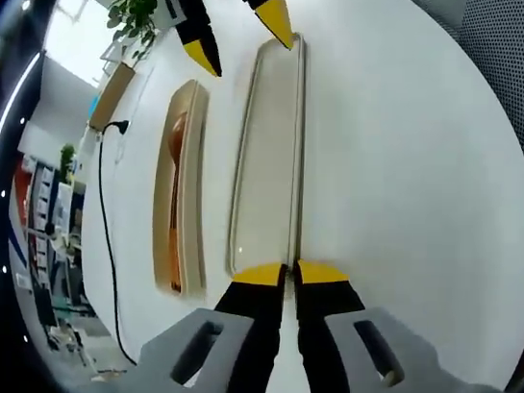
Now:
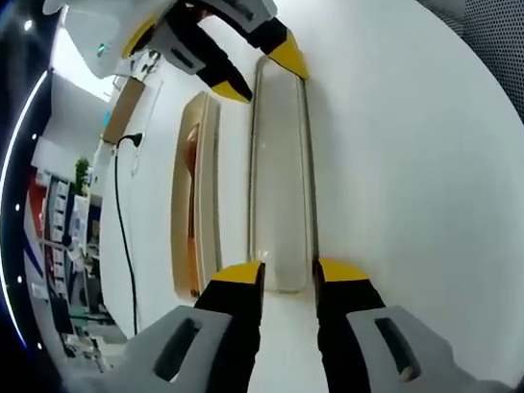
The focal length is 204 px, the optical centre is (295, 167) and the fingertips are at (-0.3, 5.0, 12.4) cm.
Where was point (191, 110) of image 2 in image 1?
[179, 99]
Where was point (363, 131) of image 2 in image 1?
[354, 127]
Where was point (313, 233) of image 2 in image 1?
[296, 232]
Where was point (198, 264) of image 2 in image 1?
[179, 257]
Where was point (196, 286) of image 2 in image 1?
[177, 279]
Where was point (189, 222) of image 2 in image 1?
[172, 214]
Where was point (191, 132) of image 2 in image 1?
[178, 121]
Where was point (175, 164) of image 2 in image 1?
[160, 154]
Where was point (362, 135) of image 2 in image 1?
[353, 132]
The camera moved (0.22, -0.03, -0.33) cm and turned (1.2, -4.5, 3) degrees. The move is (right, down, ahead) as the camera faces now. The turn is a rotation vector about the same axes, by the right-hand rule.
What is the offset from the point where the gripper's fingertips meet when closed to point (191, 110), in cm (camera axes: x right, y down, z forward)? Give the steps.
Same point in image 1: (179, 99)
Lens distortion: too large to triangulate
Estimated depth ~ 23.7 cm
Right of the camera ~ -13.7 cm
Down from the camera ~ -7.5 cm
Offset = (right, down, depth) - fingertips = (-13.7, -7.5, 23.7) - (-0.3, 5.0, 12.4) = (-13.4, -12.5, 11.3) cm
Is that point where the fingertips would close? no
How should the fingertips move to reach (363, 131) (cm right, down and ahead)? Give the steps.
Same point in image 1: (354, 127)
Lens distortion: small
With the camera's turn undone = (354, 127) rotated by (-1.2, 4.5, -3) degrees = (369, 127)
Disparity in x = 369 - 363 = 6 px, too small to triangulate
Estimated depth ~ 13.3 cm
Right of the camera ~ 4.7 cm
Down from the camera ~ -2.5 cm
Offset = (right, down, depth) - fingertips = (4.7, -2.5, 13.3) - (-0.3, 5.0, 12.4) = (5.0, -7.5, 0.9) cm
Is that point where the fingertips would close? no
